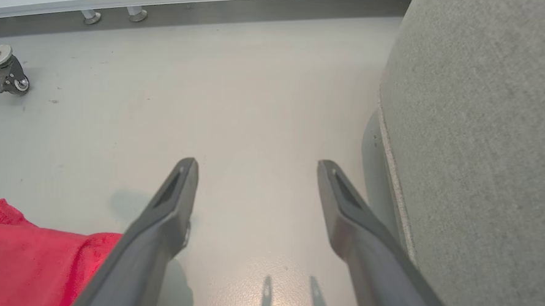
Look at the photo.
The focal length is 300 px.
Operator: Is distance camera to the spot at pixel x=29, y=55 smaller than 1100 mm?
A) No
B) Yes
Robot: B
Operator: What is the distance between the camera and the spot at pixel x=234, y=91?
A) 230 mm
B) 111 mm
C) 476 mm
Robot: C
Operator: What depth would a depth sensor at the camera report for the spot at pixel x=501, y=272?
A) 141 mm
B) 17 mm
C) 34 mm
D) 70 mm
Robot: A
